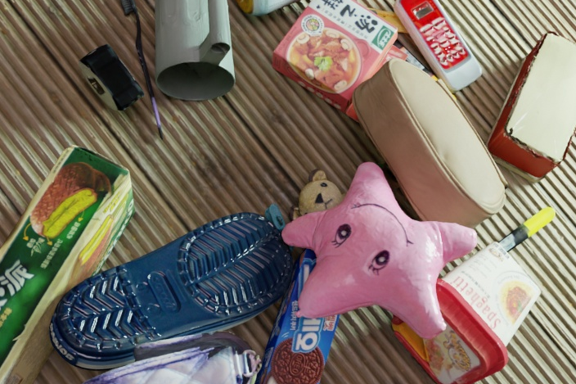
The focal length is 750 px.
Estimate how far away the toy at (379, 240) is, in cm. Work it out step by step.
Opposite edges: (282, 240), (477, 240)
Real span ~ 18.8 cm
Apparent span = 477 - 282 = 195 px
Distance = focal length * real span / apparent span = 750 * 18.8 / 195 = 72.3 cm
